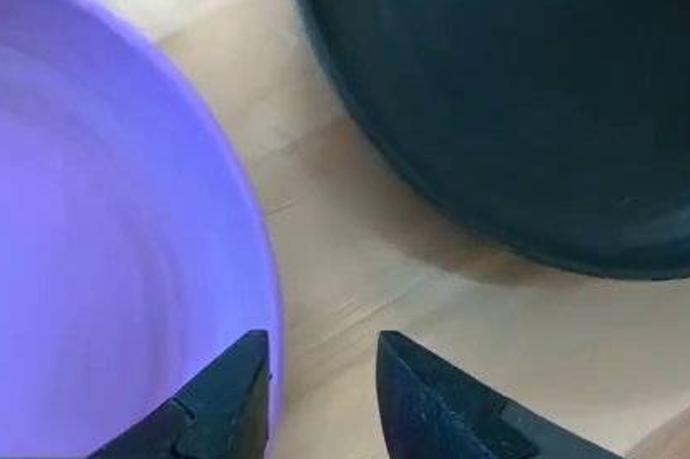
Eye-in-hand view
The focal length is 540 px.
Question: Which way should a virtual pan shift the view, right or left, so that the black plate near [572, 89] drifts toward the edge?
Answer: left

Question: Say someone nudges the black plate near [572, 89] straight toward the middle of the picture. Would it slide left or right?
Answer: left

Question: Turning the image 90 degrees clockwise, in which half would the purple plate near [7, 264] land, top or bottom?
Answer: top

